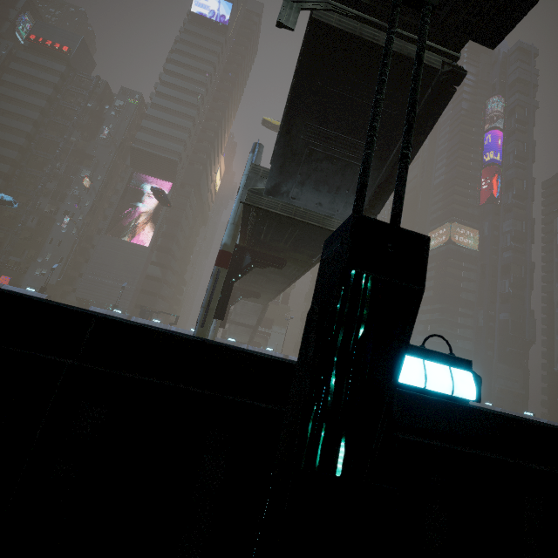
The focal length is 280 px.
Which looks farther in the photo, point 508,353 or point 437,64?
point 508,353

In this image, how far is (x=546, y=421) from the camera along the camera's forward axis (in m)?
34.1

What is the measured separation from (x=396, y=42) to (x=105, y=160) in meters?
64.9

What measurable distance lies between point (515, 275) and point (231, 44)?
294ft

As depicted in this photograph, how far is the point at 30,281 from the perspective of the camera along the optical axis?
50.3 meters

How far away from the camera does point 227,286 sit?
17562 millimetres

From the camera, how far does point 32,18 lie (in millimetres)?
67312

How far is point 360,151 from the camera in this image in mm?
10398

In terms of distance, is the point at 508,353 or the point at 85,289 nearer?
the point at 85,289

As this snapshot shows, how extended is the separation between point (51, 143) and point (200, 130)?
97.5 ft

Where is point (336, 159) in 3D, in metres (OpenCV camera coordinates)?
(2.22, -4.59, 10.67)

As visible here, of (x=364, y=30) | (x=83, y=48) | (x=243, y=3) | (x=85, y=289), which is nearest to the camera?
(x=364, y=30)

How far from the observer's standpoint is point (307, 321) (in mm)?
2037

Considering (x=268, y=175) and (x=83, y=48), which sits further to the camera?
(x=83, y=48)

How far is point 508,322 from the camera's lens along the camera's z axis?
6325cm

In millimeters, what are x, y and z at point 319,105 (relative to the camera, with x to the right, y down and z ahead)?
(1383, -5932, 9516)

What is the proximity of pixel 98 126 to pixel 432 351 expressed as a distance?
3142 inches

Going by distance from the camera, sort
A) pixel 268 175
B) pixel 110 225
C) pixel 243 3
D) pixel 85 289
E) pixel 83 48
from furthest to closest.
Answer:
pixel 243 3, pixel 83 48, pixel 110 225, pixel 85 289, pixel 268 175

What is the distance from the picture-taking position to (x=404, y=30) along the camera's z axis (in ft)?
27.4

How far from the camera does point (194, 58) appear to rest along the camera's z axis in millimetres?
61312

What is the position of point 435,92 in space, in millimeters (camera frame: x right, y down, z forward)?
(5018, -5968, 8945)

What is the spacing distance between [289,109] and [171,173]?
2133 inches

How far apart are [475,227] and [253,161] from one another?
78.0 m
